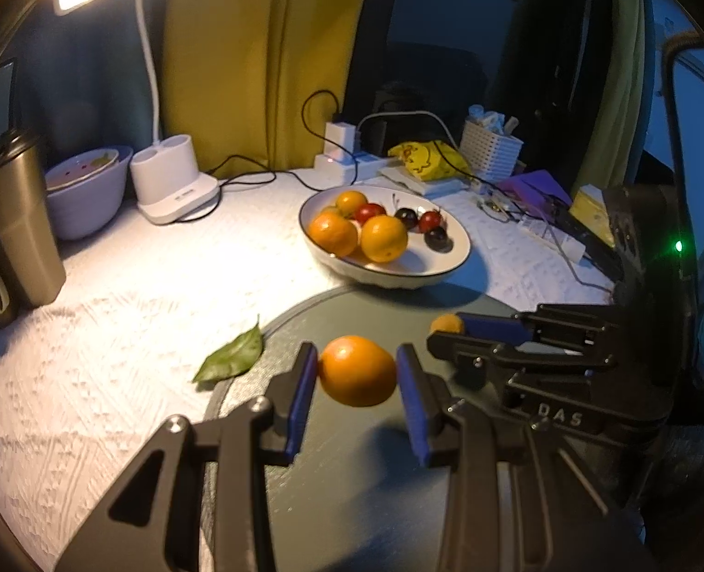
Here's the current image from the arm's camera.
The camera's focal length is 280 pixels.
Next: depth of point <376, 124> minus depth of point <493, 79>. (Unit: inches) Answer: My estimate is -8.9 inches.
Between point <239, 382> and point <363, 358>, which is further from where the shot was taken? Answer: Looks like point <239, 382>.
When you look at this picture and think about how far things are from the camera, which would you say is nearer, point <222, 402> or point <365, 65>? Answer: Should be point <222, 402>.
